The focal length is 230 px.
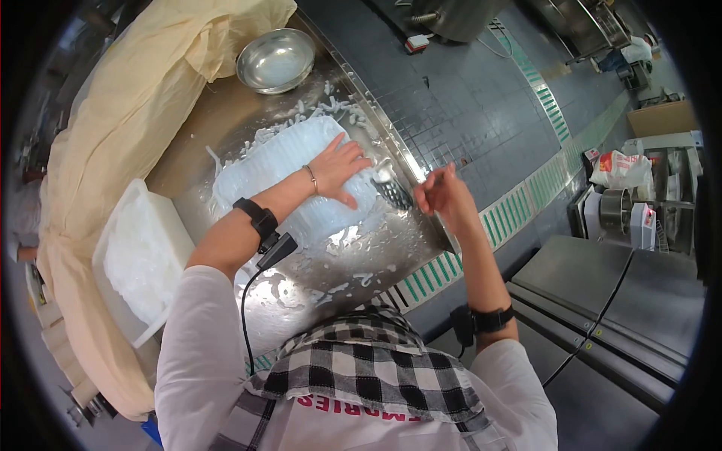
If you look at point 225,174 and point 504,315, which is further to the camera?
point 225,174

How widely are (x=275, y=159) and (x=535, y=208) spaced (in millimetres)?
1695

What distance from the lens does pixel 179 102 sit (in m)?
0.318

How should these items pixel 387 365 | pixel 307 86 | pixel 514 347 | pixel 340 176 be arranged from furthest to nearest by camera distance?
pixel 307 86 > pixel 340 176 > pixel 514 347 > pixel 387 365

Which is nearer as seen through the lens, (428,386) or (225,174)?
(428,386)

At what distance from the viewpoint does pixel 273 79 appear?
40.0 cm

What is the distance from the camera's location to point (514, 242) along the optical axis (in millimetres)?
1315

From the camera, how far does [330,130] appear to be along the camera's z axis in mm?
440

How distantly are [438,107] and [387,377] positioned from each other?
4.588ft

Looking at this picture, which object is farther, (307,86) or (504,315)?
(307,86)

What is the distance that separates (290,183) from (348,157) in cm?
12.3

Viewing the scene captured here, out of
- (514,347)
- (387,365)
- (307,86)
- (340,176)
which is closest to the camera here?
(387,365)

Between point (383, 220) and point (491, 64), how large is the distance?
1763 millimetres

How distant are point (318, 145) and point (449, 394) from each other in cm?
46.0

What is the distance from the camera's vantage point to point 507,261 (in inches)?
48.05

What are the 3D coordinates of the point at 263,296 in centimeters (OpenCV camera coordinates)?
(-21.4, 15.4, 46.1)

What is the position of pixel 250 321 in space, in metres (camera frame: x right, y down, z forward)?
(-0.255, 0.218, 0.457)

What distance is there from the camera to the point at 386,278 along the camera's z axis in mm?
486

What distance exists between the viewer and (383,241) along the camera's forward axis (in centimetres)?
47.9

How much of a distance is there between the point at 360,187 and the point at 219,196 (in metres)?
0.304

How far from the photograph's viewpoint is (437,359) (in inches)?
9.15

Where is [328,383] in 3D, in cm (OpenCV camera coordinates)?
(-3.0, 14.3, 17.4)

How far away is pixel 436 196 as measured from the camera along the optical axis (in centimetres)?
34.7
